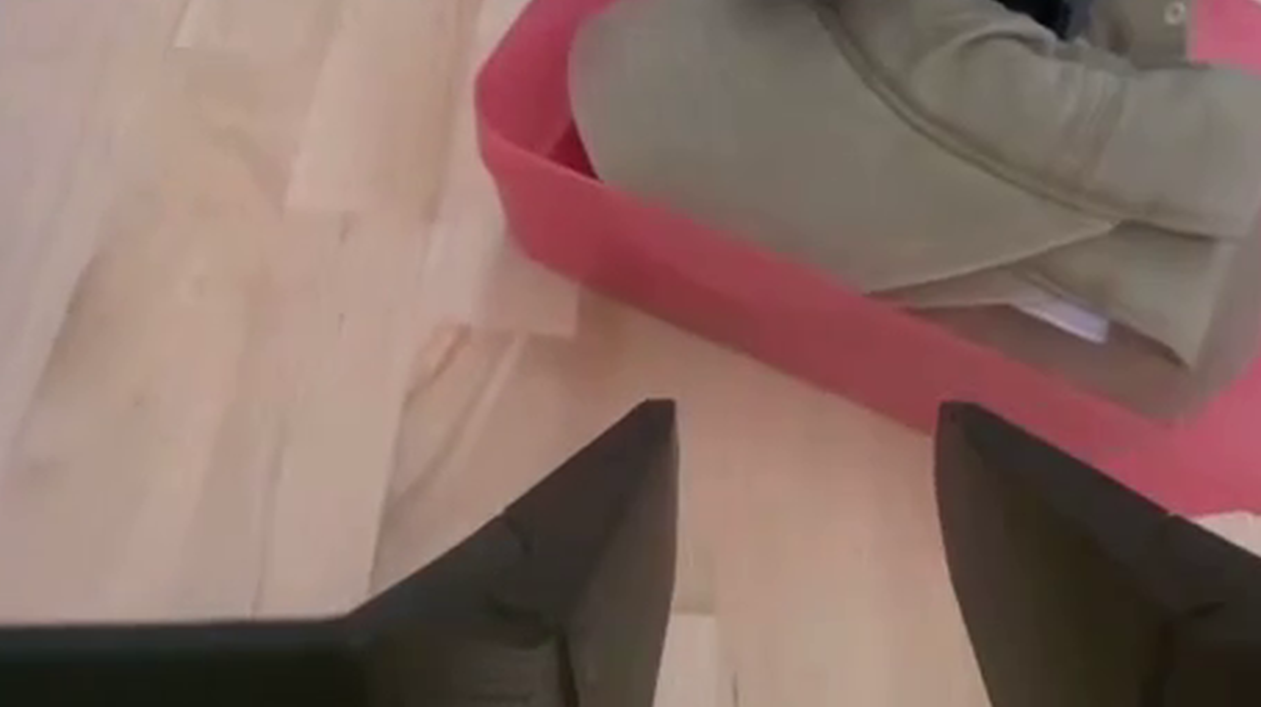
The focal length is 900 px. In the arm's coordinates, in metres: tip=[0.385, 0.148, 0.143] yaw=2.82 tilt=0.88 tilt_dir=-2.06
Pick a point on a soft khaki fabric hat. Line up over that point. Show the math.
Soft khaki fabric hat: at (852, 115)
Where the gripper would land: (657, 627)
Offset right in the picture ≈ 0.034 m
Offset up in the picture ≈ 0.114 m
Picture right, in the arm's axes = (cos(yaw), sin(yaw)) = (cos(2.82), sin(2.82)) = (-0.949, 0.316)
Picture up, in the arm's axes = (-sin(yaw), cos(yaw)) = (-0.316, -0.949)
Move = offset right × picture right + offset up × picture up = 0.034 × (-0.949, 0.316) + 0.114 × (-0.316, -0.949) = (-0.068, -0.097) m
Goal = tip + move = (0.385, 0.148) + (-0.068, -0.097) = (0.317, 0.051) m
Length of the move = √((-0.068)² + (-0.097)²) = 0.118 m
Lined up before moving (within 0.02 m)? 0.118 ≥ 0.02, so no
